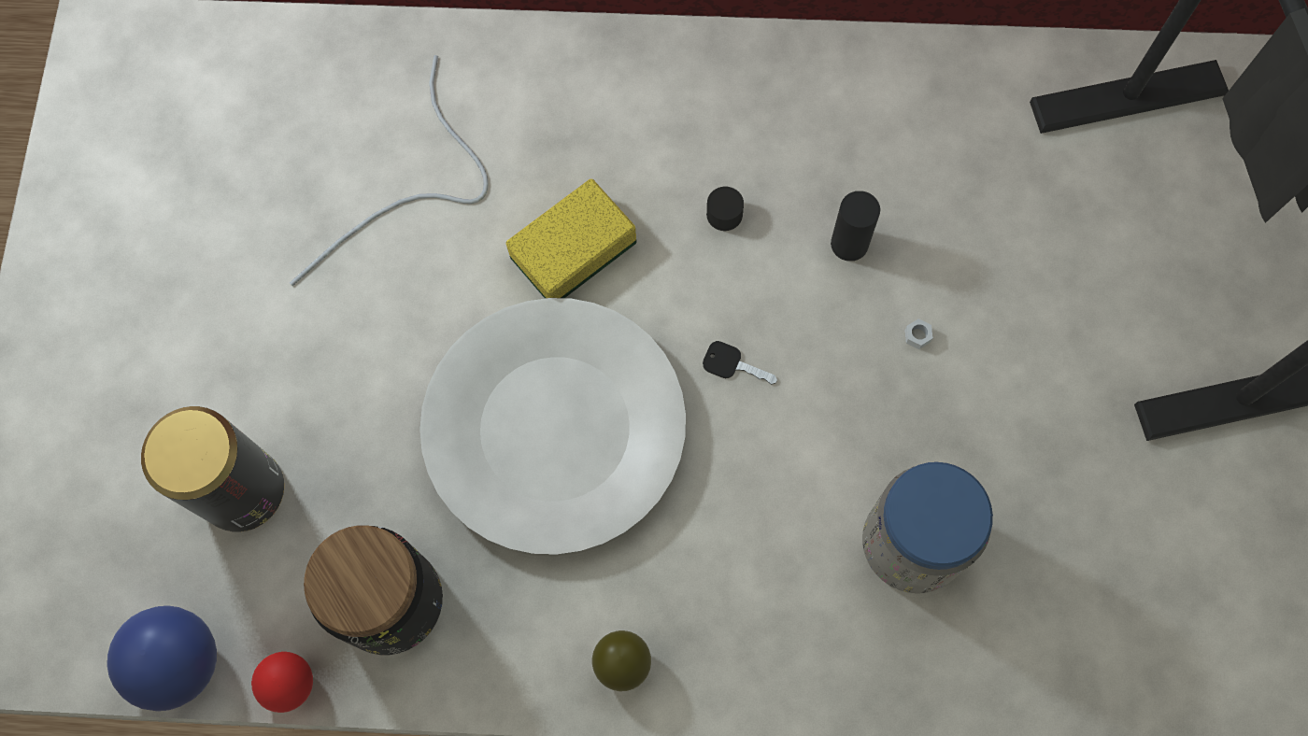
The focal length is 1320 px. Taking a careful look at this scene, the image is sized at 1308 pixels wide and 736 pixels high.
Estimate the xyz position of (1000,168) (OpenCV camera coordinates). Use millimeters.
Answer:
(285, -164, 1091)

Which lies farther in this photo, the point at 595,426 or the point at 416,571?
the point at 595,426

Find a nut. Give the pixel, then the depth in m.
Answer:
(919, 326), 1.043 m

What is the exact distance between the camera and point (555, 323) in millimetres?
1042

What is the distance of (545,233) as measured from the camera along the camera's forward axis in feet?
3.434

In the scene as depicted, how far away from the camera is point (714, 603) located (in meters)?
0.985

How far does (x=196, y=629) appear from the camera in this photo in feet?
3.069

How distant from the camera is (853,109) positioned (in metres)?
1.111

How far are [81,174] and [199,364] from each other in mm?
205

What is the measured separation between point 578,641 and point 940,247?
0.424 metres

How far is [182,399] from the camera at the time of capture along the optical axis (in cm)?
104.3

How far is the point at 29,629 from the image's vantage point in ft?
3.246

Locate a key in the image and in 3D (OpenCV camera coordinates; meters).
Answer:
(731, 362), at (0.061, -0.004, 1.040)

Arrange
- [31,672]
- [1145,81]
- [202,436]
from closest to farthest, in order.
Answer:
[202,436] < [31,672] < [1145,81]

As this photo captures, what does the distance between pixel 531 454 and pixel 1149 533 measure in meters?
0.471

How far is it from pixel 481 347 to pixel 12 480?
0.376 meters

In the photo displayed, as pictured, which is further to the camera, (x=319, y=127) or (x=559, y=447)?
(x=319, y=127)

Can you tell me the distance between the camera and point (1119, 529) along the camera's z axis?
0.996m

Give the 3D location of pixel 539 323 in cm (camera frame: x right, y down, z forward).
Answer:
(-9.0, -3.5, 104.2)
